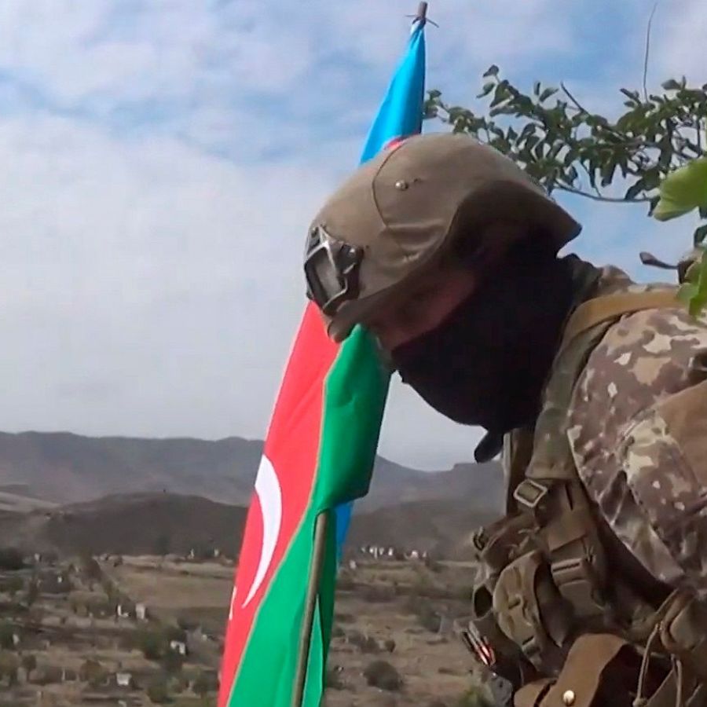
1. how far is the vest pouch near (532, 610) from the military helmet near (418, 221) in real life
0.45 m
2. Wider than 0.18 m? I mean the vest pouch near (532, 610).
no
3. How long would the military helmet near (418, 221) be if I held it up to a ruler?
0.27 m
